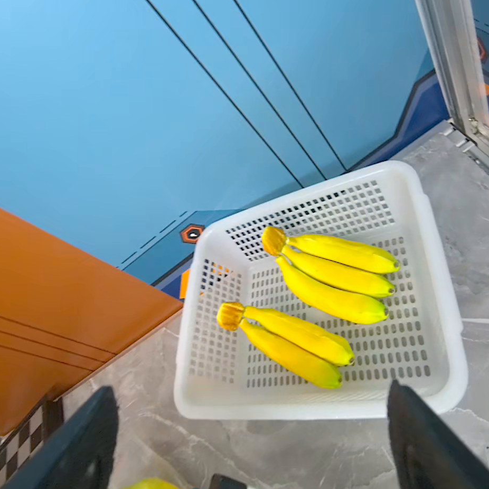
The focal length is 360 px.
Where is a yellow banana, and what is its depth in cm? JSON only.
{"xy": [367, 257], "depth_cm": 46.2}
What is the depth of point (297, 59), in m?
0.462
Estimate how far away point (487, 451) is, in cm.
35.2
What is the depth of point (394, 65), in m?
0.505
